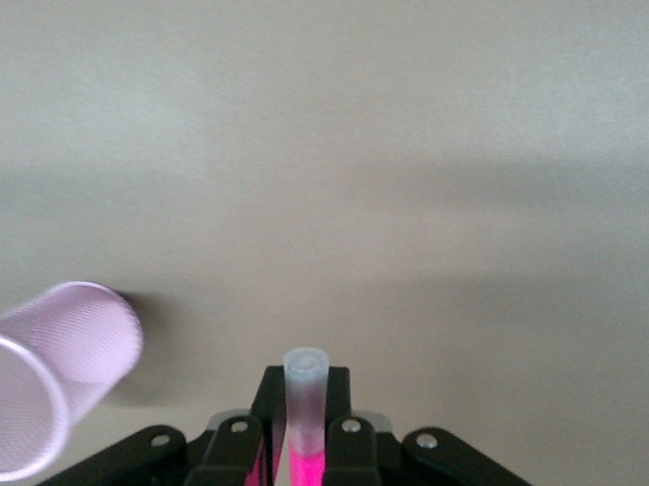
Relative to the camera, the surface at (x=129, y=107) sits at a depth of 30 cm.
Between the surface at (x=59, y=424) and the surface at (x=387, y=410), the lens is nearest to the surface at (x=59, y=424).
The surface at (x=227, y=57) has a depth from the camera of 29 cm.
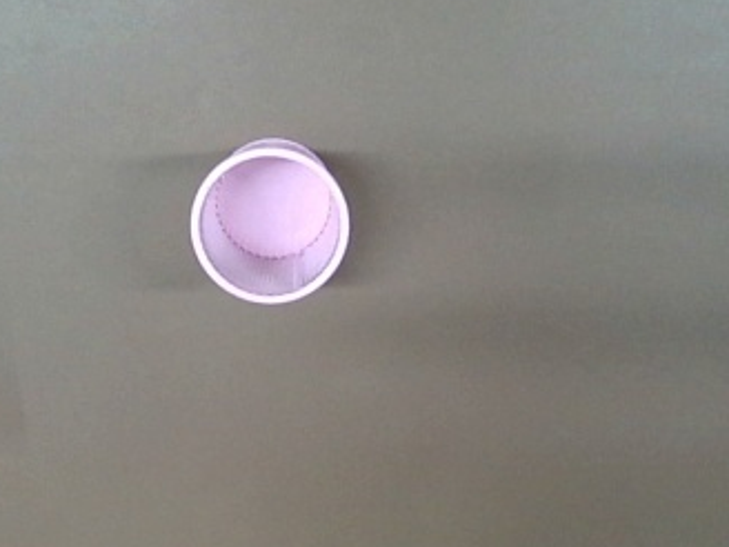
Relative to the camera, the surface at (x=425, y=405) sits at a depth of 63 cm.
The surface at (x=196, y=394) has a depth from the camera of 62 cm.
